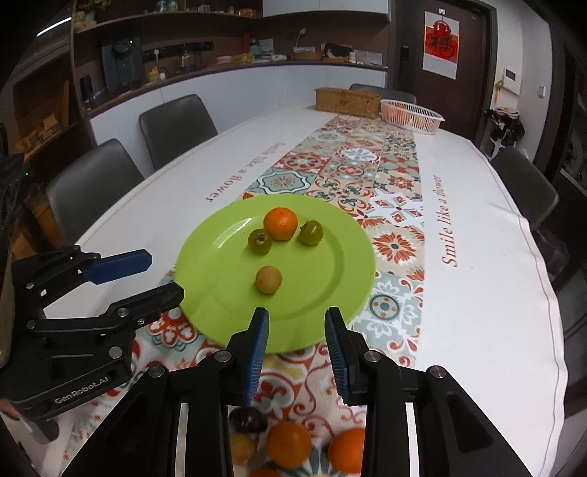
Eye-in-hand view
the mandarin at pixel <280, 221> distance from viewpoint: 25.4 cm
estimated width of the mandarin at pixel <280, 221>: 3.7 cm
the brown round fruit at pixel <268, 280> physical width: 2.4 cm
farther one between the green plate and the wicker box: the wicker box
the brown round fruit at pixel <268, 280> distance to camera: 20.9 cm
distance between the green plate at pixel <217, 267> and the wicker box at pixel <333, 100>: 83.1 cm
